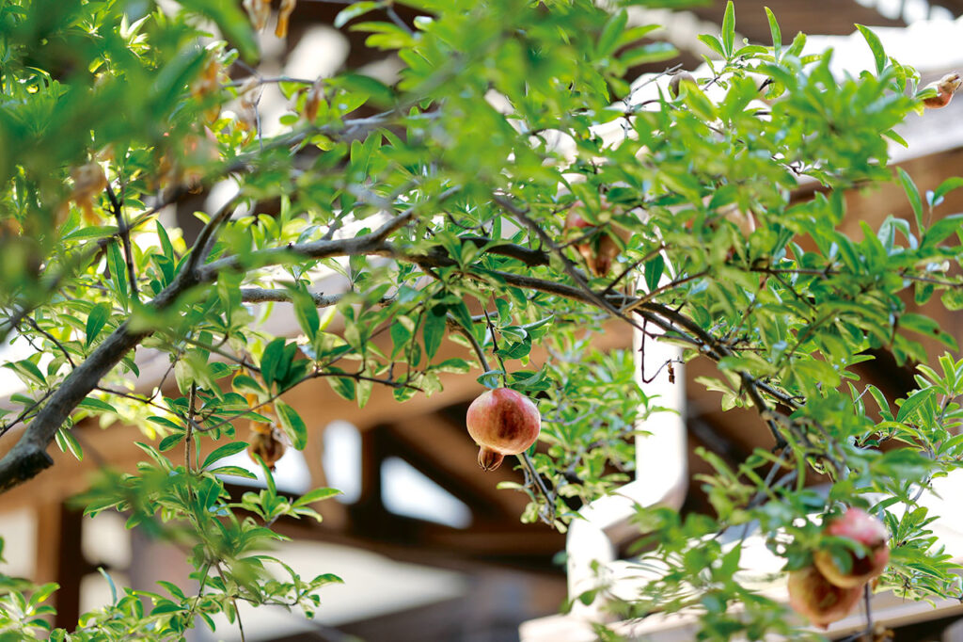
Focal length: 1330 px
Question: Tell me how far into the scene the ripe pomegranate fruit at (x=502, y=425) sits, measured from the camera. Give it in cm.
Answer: Depth: 147.4 cm.

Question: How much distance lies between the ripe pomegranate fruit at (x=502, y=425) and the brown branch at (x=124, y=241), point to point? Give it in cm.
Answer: My estimate is 45.6 cm.

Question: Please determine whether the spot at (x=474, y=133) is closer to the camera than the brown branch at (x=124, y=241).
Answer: yes

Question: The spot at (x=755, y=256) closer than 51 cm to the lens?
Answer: no

